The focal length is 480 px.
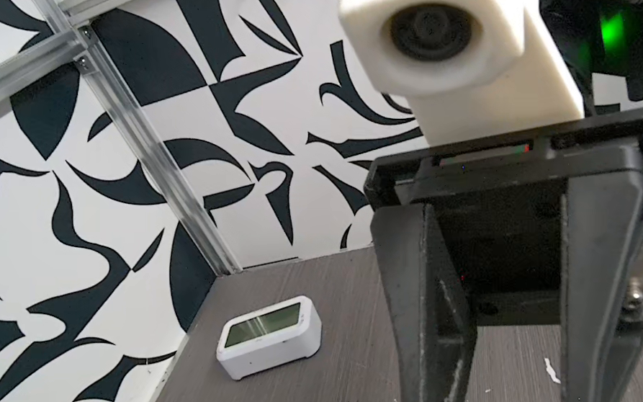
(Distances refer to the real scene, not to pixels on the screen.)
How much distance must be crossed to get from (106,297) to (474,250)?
699mm

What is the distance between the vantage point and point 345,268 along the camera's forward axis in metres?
0.79

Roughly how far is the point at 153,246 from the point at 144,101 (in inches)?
8.64

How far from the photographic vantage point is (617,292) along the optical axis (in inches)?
4.33

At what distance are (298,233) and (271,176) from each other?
0.12 meters

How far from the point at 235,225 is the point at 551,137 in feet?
2.73

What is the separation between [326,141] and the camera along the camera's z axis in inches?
31.83

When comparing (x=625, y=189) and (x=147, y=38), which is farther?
(x=147, y=38)

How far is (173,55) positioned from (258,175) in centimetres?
21.3

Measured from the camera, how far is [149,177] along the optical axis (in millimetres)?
886

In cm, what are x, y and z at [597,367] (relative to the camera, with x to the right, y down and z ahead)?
(6.7, 3.7, 10.5)

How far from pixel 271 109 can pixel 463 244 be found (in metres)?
0.67

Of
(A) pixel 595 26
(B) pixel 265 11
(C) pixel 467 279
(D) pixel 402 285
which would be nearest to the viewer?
(D) pixel 402 285

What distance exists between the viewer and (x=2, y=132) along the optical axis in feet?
2.24

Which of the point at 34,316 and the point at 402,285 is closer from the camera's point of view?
the point at 402,285

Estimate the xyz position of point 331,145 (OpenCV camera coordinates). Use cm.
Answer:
(2.3, -8.3, 80.8)

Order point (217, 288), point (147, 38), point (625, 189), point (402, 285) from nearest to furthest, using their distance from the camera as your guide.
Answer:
point (625, 189)
point (402, 285)
point (147, 38)
point (217, 288)

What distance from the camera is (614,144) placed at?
0.14m

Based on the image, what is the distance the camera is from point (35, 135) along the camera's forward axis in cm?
71.9

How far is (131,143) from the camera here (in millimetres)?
867

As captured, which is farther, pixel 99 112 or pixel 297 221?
pixel 297 221

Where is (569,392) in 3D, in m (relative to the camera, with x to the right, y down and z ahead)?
(0.060, 0.043, 0.105)

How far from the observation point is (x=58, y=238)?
0.71m
